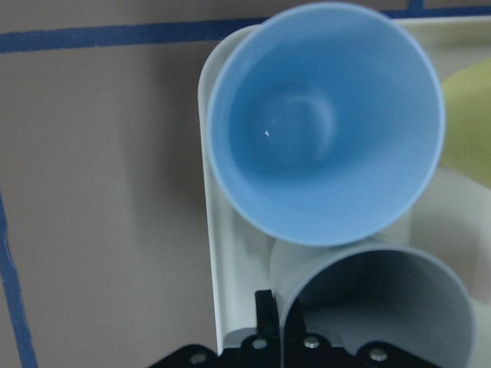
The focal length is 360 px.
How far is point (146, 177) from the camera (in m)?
0.198
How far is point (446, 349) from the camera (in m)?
0.150
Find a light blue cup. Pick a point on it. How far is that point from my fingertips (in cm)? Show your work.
Where the fingertips would meet: at (275, 312), depth ≈ 16.0 cm
Light blue cup: at (326, 119), depth ≈ 19.0 cm
Ahead = object depth − fingertip depth = 19.0 − 16.0 = 3.0 cm
Right of the fingertips ≈ 3.0 cm
Down from the fingertips ≈ -9.3 cm
Straight-line distance = √(ahead² + right² + down²) = √(3.0² + 3.0² + (-9.3)²) = 10.2 cm
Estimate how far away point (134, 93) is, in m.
0.189
